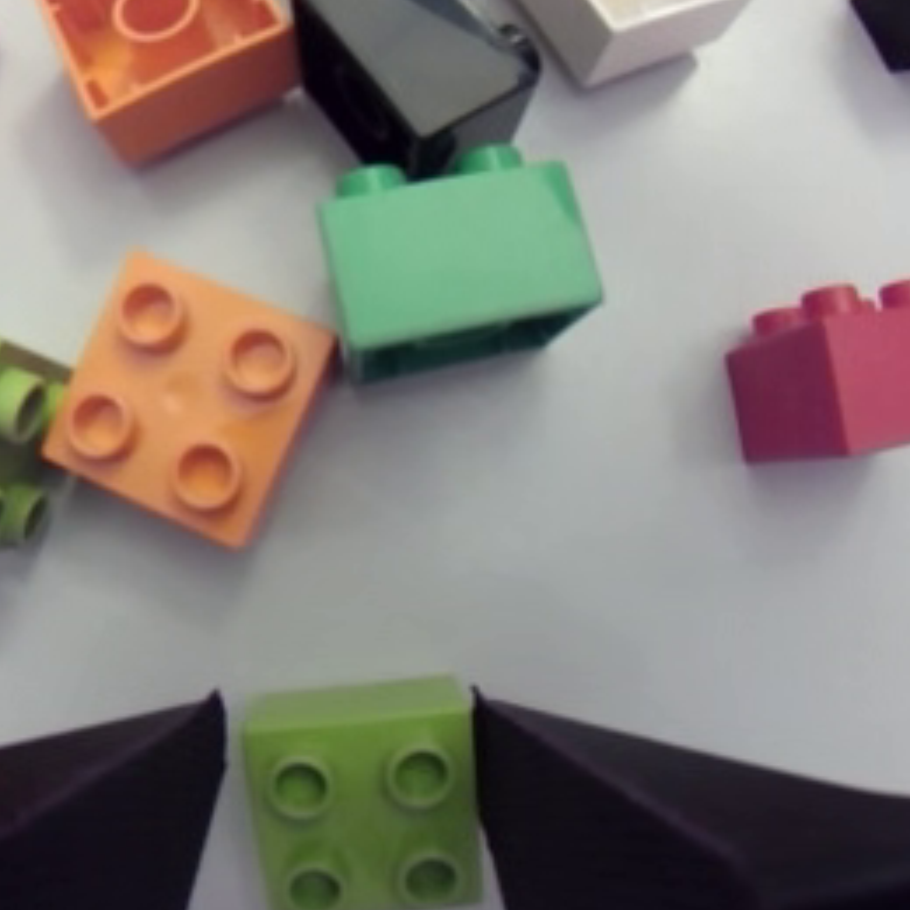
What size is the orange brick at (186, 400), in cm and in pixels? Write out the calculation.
True size ≈ 3.2 cm
Edge pixels: (137, 506), (239, 291)
Size in pixels = √((239 - 137)² + (506 - 291)²) = 238 px
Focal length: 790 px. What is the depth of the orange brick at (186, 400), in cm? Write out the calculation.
Depth = focal length · true size / size in pixels = 790 · 3.2 / 238 = 10.6 cm
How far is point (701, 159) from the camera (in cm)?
11.9
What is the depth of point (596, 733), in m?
0.08
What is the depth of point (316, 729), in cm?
9.8
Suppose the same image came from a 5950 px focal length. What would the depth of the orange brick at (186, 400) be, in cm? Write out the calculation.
Depth = focal length · true size / size in pixels = 5950 · 3.2 / 238 = 80.0 cm
